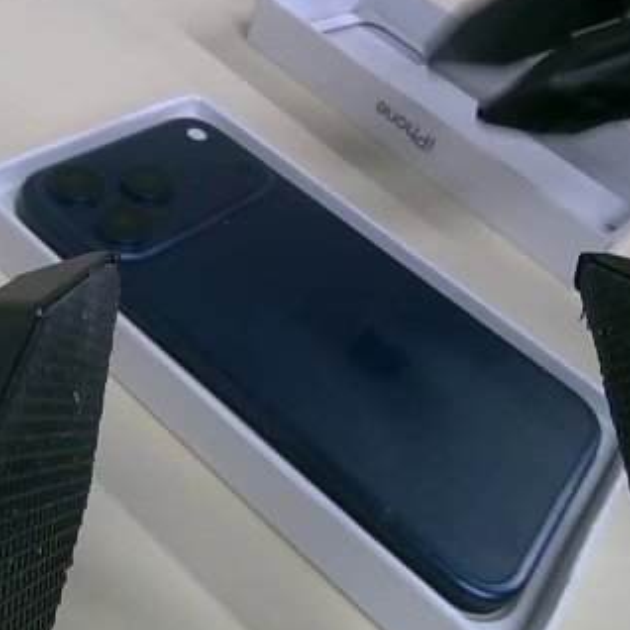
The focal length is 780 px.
**Question:** Before I go further, how long is the phone at (448, 444)?
**Answer:** About 151 mm

**Question:** Estimate depth: the phone at (448, 444).
**Answer:** About 182 mm

